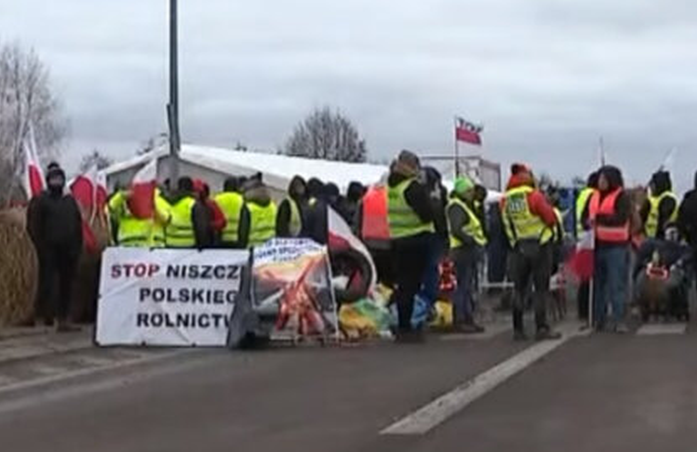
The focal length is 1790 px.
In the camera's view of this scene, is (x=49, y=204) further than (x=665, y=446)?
Yes

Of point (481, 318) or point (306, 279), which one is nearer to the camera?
point (306, 279)

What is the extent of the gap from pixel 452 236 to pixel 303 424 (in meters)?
8.58

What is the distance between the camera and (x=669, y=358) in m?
16.0

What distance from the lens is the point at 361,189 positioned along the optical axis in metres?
24.0

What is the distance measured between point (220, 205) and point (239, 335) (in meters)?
3.96

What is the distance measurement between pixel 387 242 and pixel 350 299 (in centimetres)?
123

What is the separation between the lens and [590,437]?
10736 mm

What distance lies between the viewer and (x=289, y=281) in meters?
18.0

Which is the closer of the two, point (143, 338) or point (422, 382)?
point (422, 382)

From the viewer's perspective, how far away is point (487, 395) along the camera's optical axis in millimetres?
13158

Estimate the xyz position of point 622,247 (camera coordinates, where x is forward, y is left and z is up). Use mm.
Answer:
(20075, -3080, -248)

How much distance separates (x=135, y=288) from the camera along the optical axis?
18.3 metres

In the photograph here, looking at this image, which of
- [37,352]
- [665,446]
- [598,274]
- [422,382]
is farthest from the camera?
[598,274]

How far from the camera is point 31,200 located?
20348 millimetres

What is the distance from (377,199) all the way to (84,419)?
844 cm

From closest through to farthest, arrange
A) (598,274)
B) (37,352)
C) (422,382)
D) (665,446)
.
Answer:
(665,446) < (422,382) < (37,352) < (598,274)

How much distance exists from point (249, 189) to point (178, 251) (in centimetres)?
388

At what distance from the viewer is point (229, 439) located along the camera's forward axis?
11.0 meters

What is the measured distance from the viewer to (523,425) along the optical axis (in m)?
11.3

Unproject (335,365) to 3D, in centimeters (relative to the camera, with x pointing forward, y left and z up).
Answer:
(1584, 12, -122)

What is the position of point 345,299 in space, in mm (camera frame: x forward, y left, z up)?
(18738, 33, -769)

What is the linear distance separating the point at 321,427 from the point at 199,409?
1.52 metres
